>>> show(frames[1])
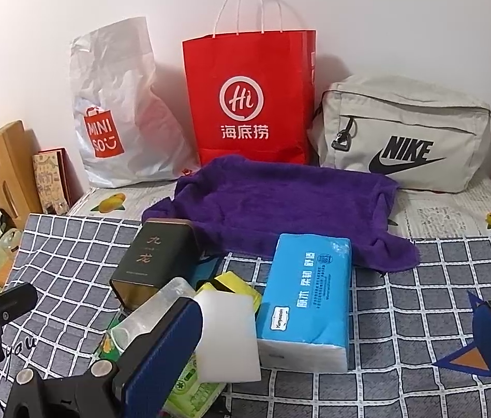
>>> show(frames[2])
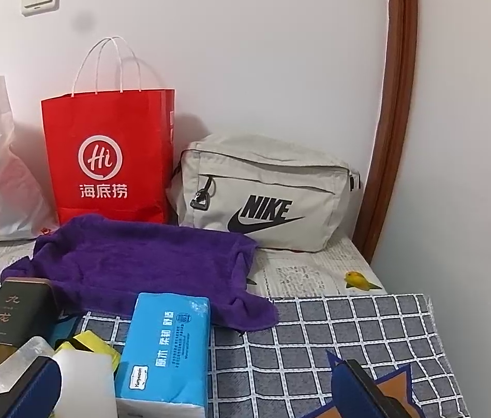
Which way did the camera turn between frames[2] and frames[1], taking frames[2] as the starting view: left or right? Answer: left
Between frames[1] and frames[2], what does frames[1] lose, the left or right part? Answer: right
